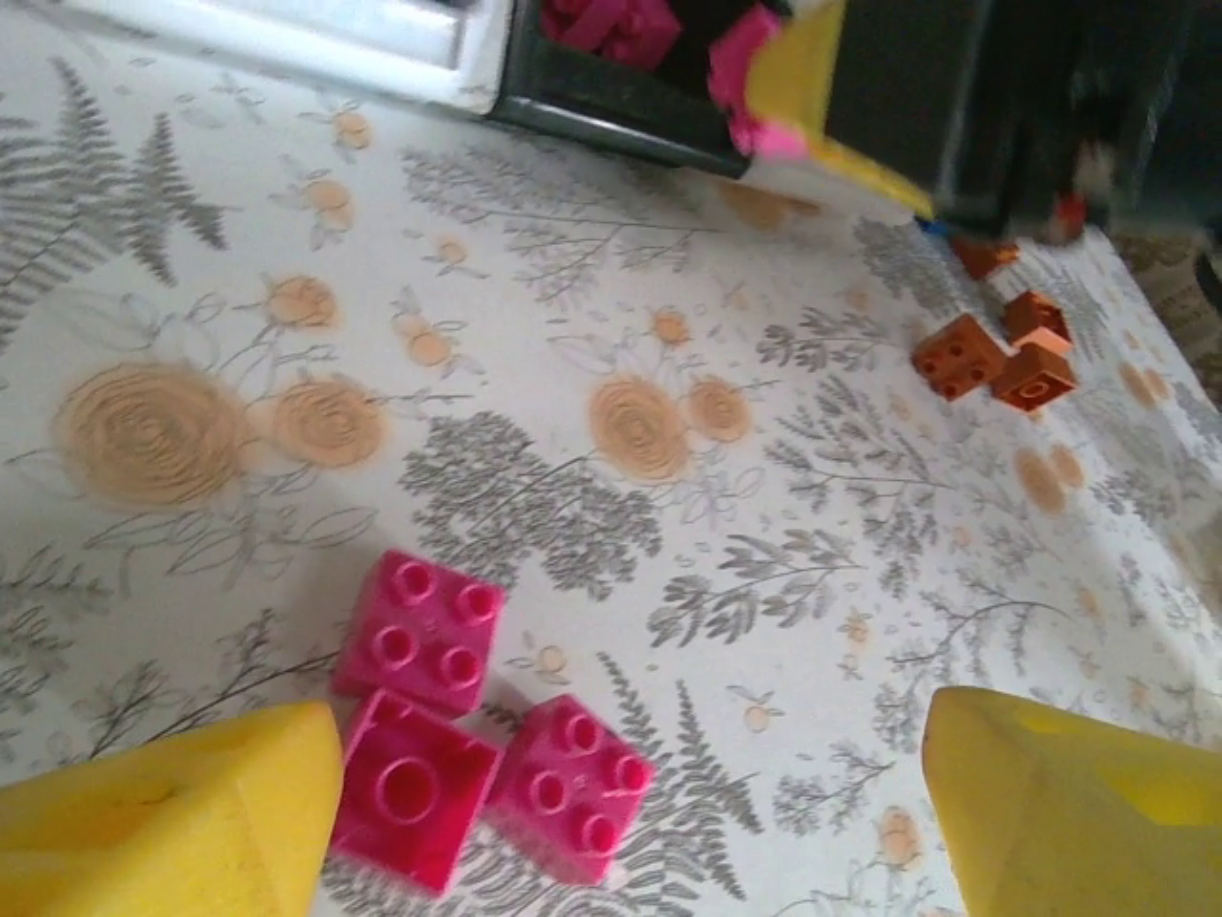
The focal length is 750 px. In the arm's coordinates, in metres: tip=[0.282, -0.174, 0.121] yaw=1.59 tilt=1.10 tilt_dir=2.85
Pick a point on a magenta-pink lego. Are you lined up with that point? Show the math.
Magenta-pink lego: pixel (417, 644)
Going straight down, the gripper lands at: (425, 811)
Gap right in the image ≈ -0.007 m
Gap up in the image ≈ 0.033 m
Image right, in the arm's axes = (cos(yaw), sin(yaw)) = (cos(1.59), sin(1.59)) = (-0.019, 1.000)
Image up, in the arm's axes = (-sin(yaw), cos(yaw)) = (-1.000, -0.019)
Move = gap right × image right + gap up × image up = -0.007 × (-0.019, 1.000) + 0.033 × (-1.000, -0.019) = (-0.033, -0.008) m
New position = tip + move = (0.282, -0.174) + (-0.033, -0.008) = (0.249, -0.182) m
Distance to move = √((-0.033)² + (-0.008)²) = 0.034 m
Lined up (within 0.02 m)? 0.034 ≥ 0.02, so no
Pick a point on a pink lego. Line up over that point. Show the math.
Pink lego: pixel (417, 774)
Going straight down, the gripper lands at: (425, 811)
Gap right in the image ≈ -0.003 m
Gap up in the image ≈ 0.007 m
Image right, in the arm's axes = (cos(yaw), sin(yaw)) = (cos(1.59), sin(1.59)) = (-0.019, 1.000)
Image up, in the arm's axes = (-sin(yaw), cos(yaw)) = (-1.000, -0.019)
Move = gap right × image right + gap up × image up = -0.003 × (-0.019, 1.000) + 0.007 × (-1.000, -0.019) = (-0.007, -0.003) m
New position = tip + move = (0.282, -0.174) + (-0.007, -0.003) = (0.275, -0.177) m
Distance to move = √((-0.007)² + (-0.003)²) = 0.008 m
Lined up before the move (within 0.02 m)? 0.008 < 0.02, so yes
